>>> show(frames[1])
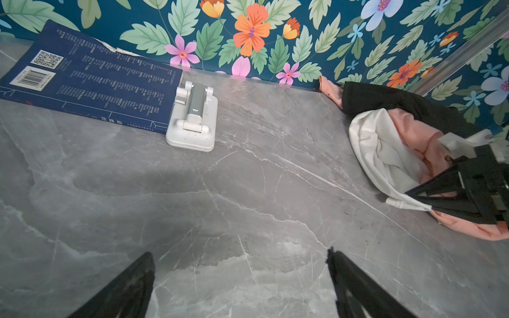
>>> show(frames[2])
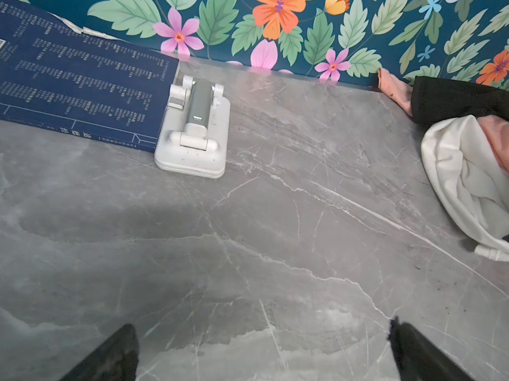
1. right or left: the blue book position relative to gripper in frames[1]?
left
